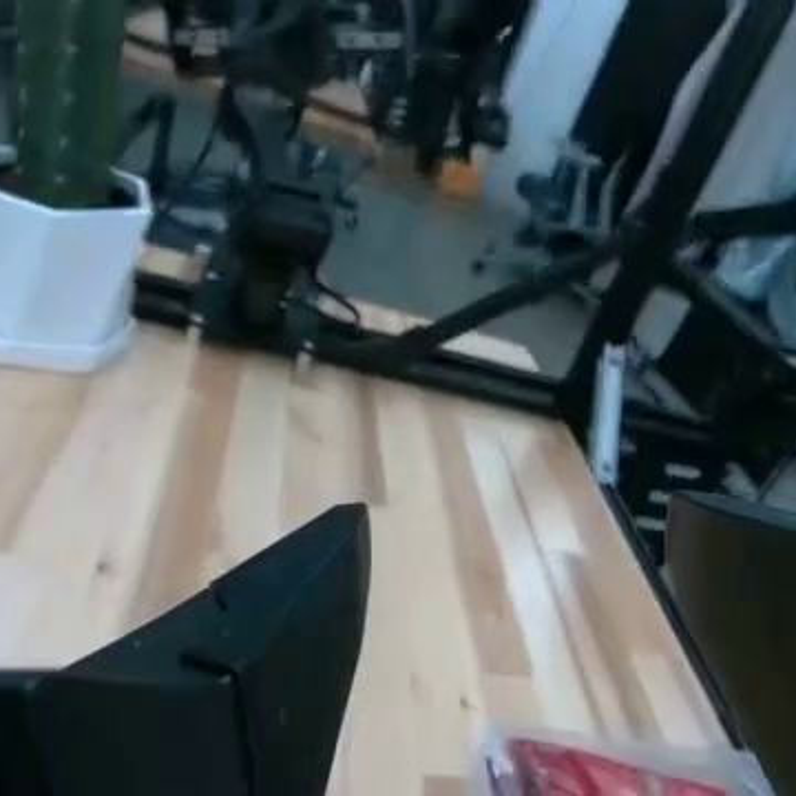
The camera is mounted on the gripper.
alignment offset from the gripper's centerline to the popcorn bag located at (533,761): right 3.3 cm, then down 24.0 cm
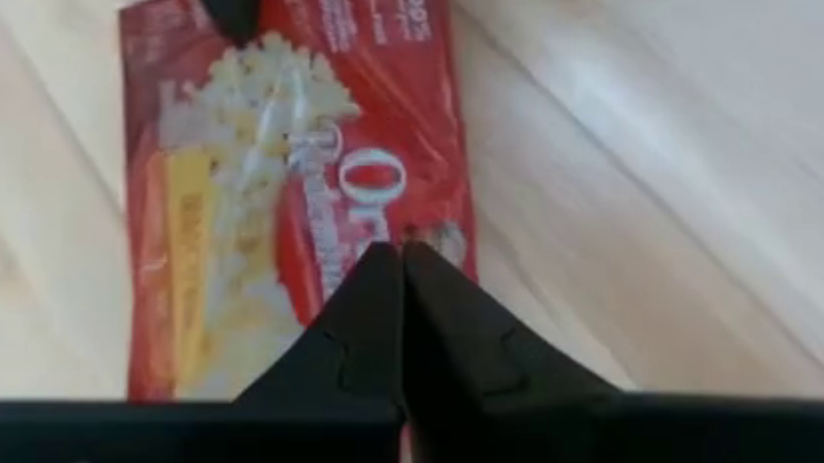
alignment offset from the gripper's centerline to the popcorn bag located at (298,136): left 1.8 cm, then up 0.4 cm
